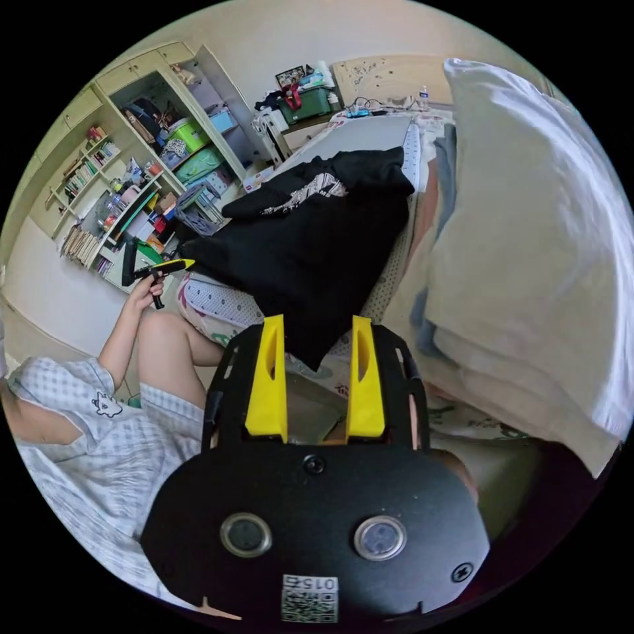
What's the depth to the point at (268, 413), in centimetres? The depth of the point at (268, 413) is 6.5 cm.
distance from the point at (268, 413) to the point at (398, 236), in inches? Measured point to point, the point at (268, 413) and the point at (398, 236) are 13.7 in apart.
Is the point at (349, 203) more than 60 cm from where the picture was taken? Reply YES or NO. NO.
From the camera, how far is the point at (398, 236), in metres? The point at (398, 236) sits 0.302 m from the camera.
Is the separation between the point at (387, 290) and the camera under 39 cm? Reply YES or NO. YES.
